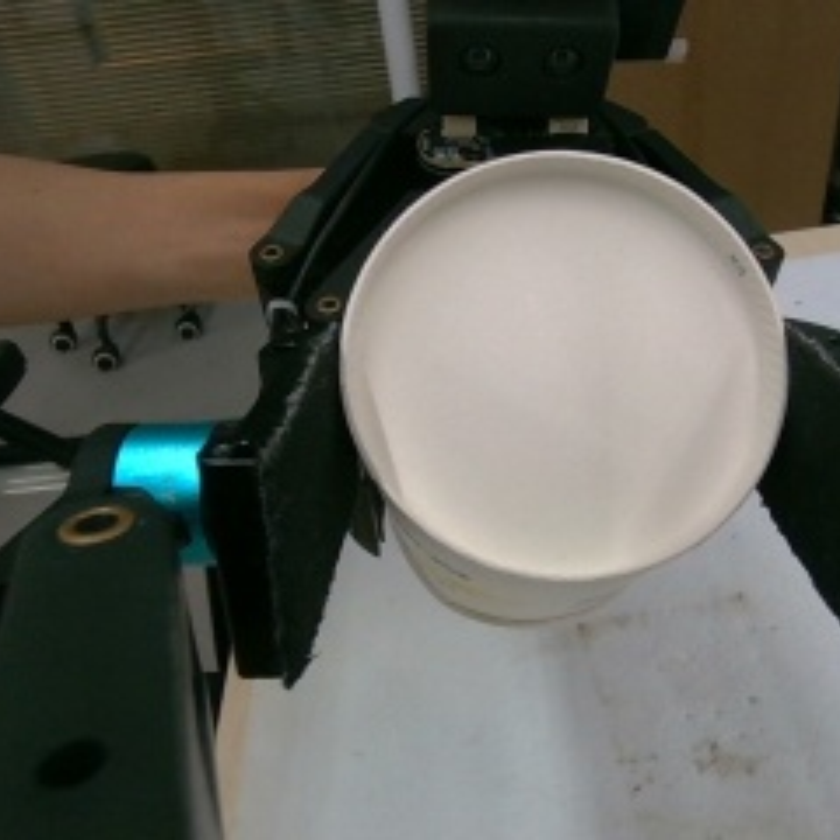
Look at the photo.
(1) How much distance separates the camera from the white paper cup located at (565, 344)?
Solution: 94 millimetres.
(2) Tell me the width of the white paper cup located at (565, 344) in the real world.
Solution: About 54 millimetres, judging by the image.
